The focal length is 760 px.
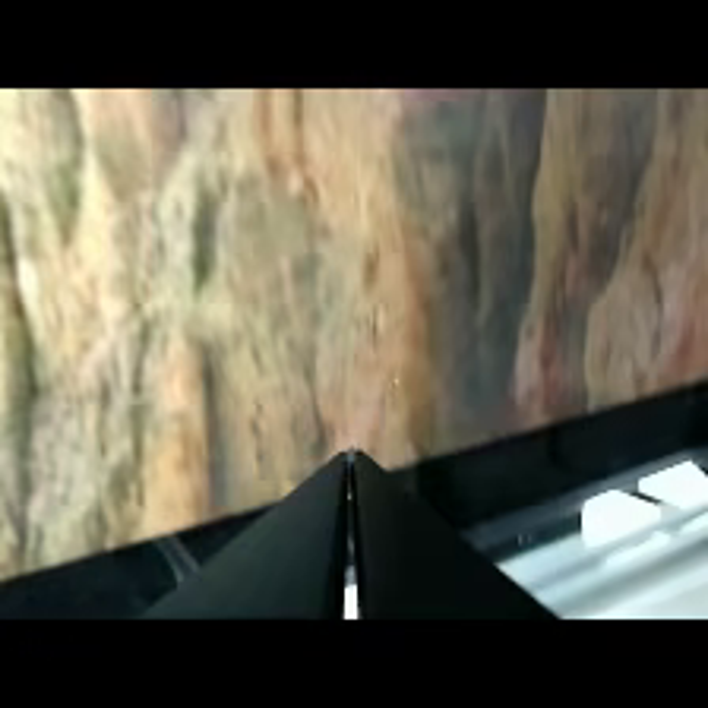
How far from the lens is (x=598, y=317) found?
0.41 m

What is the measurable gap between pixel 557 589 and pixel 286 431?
192 mm

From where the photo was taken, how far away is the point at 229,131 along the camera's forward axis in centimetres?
29.8

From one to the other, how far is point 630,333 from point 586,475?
3.23 inches

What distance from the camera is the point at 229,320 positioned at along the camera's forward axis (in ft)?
1.01

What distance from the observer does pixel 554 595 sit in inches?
16.28

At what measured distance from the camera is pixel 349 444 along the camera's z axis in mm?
343

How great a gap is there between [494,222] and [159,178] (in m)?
0.16

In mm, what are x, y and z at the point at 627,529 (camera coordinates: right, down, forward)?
(171, 94, 436)

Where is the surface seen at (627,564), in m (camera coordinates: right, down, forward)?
(0.171, 0.114, 0.437)

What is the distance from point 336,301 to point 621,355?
0.18m

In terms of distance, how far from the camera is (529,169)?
14.53 inches

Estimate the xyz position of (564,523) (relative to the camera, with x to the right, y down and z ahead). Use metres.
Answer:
(0.127, 0.085, 0.412)

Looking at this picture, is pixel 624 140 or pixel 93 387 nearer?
pixel 93 387

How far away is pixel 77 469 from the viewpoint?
0.29 metres

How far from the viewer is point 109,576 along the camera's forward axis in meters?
0.30

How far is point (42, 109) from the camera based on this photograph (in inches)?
10.48

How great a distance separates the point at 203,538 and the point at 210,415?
0.05 meters

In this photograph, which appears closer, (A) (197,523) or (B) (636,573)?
(A) (197,523)
